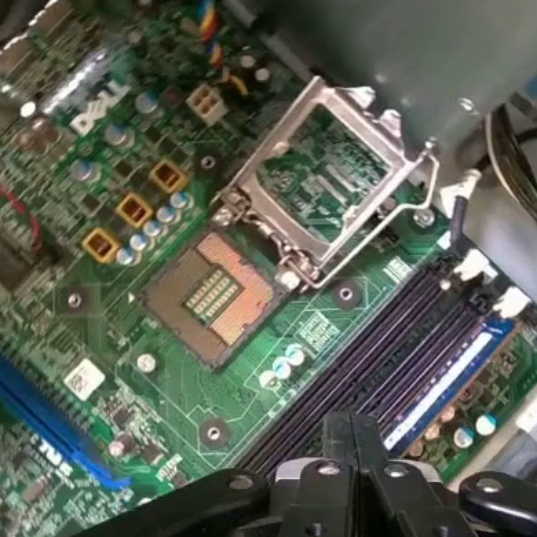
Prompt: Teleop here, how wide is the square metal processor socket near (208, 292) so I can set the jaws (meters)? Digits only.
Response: 0.041

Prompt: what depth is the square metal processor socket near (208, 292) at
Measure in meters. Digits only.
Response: 0.212

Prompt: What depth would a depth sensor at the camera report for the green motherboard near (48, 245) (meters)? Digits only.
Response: 0.207

